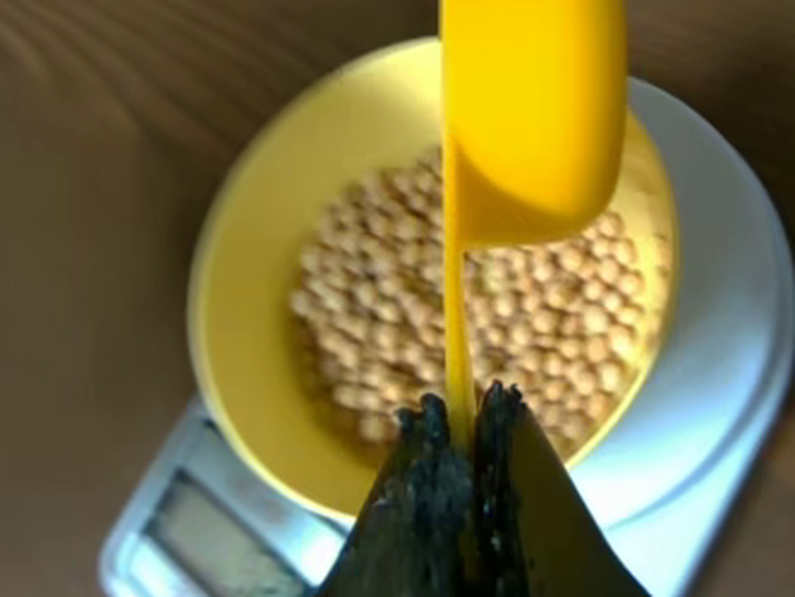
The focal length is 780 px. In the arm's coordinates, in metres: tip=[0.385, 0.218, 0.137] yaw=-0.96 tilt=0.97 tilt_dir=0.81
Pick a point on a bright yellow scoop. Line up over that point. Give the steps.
Bright yellow scoop: at (532, 13)
Spot straight below the gripper: (590, 571)
Error right in the picture ≈ 0.015 m (measured in the arm's xy plane; from this camera angle, the point appears left of the landing spot)
Error up in the picture ≈ 0.064 m
Picture right, in the arm's axes = (cos(yaw), sin(yaw)) = (cos(-0.96), sin(-0.96)) = (0.574, -0.819)
Picture up, in the arm's axes = (-sin(yaw), cos(yaw)) = (0.819, 0.574)
Move = error right × picture right + error up × picture up = 0.015 × (0.574, -0.819) + 0.064 × (0.819, 0.574) = (0.061, 0.024) m
Goal = tip + move = (0.385, 0.218) + (0.061, 0.024) = (0.446, 0.242) m
Distance to move = √(0.061² + 0.024²) = 0.066 m
Lined up before the move (within 0.02 m)? 0.066 ≥ 0.02, so no
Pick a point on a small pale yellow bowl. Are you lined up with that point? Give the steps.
Small pale yellow bowl: at (355, 125)
Spot straight below the gripper: (590, 571)
Error right in the picture ≈ -0.046 m
Error up in the picture ≈ 0.107 m
Picture right, in the arm's axes = (cos(yaw), sin(yaw)) = (cos(-0.96), sin(-0.96)) = (0.574, -0.819)
Picture up, in the arm's axes = (-sin(yaw), cos(yaw)) = (0.819, 0.574)
Move = error right × picture right + error up × picture up = -0.046 × (0.574, -0.819) + 0.107 × (0.819, 0.574) = (0.061, 0.099) m
Goal = tip + move = (0.385, 0.218) + (0.061, 0.099) = (0.446, 0.317) m
Distance to move = √(0.061² + 0.099²) = 0.116 m
Lined up (within 0.02 m)? 0.116 ≥ 0.02, so no
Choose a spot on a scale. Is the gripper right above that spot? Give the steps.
Scale: at (219, 557)
Spot straight below the gripper: (590, 571)
Error right in the picture ≈ -0.110 m
Error up in the picture ≈ 0.004 m
Picture right, in the arm's axes = (cos(yaw), sin(yaw)) = (cos(-0.96), sin(-0.96)) = (0.574, -0.819)
Picture up, in the arm's axes = (-sin(yaw), cos(yaw)) = (0.819, 0.574)
Move = error right × picture right + error up × picture up = -0.110 × (0.574, -0.819) + 0.004 × (0.819, 0.574) = (-0.060, 0.092) m
Goal = tip + move = (0.385, 0.218) + (-0.060, 0.092) = (0.325, 0.310) m
Distance to move = √((-0.060)² + 0.092²) = 0.110 m
Lined up (within 0.02 m)? 0.110 ≥ 0.02, so no
